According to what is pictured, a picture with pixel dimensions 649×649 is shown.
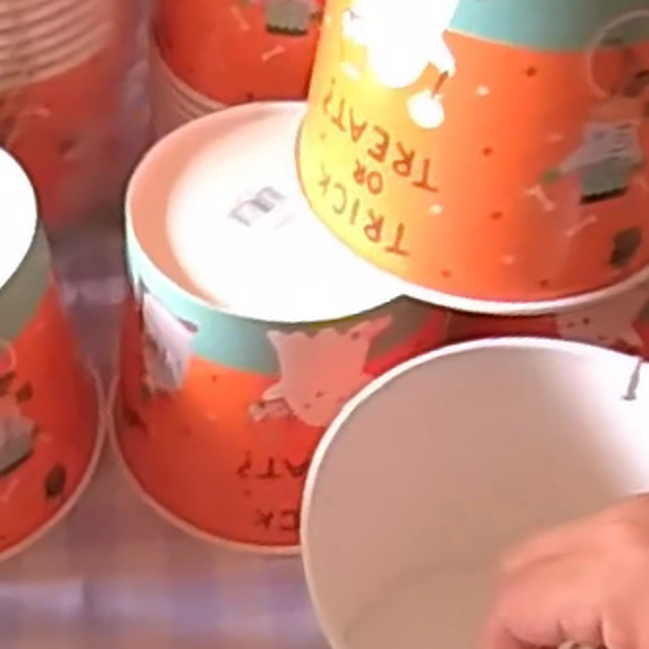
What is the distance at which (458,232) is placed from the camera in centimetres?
43.0

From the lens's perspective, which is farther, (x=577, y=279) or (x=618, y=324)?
(x=618, y=324)

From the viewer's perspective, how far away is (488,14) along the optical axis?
37.4 cm

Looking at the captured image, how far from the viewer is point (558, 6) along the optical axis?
36.8 centimetres

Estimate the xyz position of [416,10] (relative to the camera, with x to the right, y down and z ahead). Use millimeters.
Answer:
(30, -102, 386)

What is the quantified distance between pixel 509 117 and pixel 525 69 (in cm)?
1.9

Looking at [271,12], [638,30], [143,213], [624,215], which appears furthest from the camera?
[271,12]

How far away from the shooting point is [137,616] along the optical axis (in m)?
0.507

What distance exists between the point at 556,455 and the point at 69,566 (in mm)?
220

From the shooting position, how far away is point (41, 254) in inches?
18.75

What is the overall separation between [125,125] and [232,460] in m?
0.220

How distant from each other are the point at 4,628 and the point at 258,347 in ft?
0.557

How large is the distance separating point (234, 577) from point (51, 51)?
9.74 inches

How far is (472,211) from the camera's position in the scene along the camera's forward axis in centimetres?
42.2

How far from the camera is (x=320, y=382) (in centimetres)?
47.0

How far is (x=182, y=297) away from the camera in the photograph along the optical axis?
45.5 centimetres

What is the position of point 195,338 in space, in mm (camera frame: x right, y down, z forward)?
(-50, 5, 461)

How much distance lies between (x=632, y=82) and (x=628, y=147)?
0.089 ft

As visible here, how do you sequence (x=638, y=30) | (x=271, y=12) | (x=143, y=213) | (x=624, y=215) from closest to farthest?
(x=638, y=30)
(x=624, y=215)
(x=143, y=213)
(x=271, y=12)

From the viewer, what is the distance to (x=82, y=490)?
54.6cm

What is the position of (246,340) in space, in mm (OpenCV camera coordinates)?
(-30, 6, 450)

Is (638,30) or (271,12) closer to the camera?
(638,30)

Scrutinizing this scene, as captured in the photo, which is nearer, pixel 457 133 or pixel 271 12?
pixel 457 133
